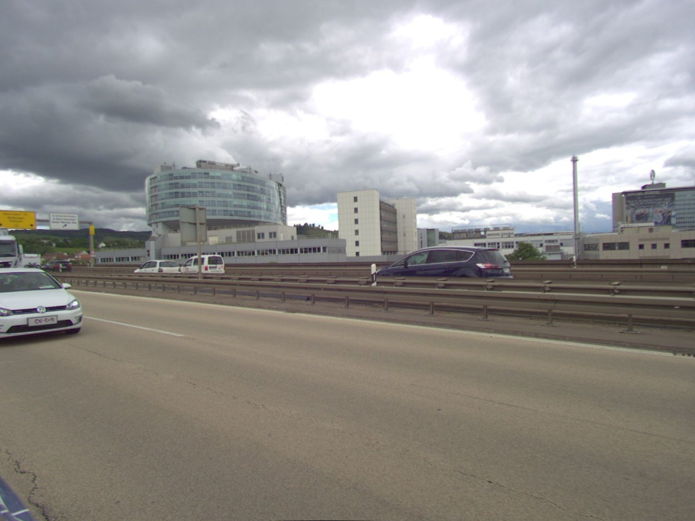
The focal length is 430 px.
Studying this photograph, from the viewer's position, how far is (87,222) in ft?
209

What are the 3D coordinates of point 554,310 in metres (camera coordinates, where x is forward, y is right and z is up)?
(9.48, 4.42, -1.04)

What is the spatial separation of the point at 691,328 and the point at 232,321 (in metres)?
9.09

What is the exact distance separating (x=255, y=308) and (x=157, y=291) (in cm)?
857

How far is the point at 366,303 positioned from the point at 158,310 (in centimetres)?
630

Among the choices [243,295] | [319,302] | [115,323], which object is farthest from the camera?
[243,295]

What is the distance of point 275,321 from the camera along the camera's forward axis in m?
10.2

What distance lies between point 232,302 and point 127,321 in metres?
3.97

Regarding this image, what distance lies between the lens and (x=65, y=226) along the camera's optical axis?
61321 millimetres

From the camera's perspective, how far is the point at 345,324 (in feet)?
31.8

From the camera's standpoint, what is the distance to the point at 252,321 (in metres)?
10.4

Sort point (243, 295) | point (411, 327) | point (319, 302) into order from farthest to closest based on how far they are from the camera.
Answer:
point (243, 295)
point (319, 302)
point (411, 327)

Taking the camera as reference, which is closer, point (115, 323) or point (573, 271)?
point (115, 323)

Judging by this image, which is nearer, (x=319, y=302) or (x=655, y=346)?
(x=655, y=346)

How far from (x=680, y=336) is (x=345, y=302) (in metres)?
7.81

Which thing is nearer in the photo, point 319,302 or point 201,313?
point 201,313

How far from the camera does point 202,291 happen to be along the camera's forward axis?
17.9 meters

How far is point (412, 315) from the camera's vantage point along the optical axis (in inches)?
413

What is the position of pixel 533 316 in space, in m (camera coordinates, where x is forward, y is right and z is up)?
(9.60, 4.03, -1.18)

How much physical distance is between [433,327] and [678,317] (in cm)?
431

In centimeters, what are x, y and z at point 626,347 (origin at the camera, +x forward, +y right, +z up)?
(694, 433, -132)

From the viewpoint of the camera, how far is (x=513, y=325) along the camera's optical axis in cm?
868

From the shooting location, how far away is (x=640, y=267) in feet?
68.6
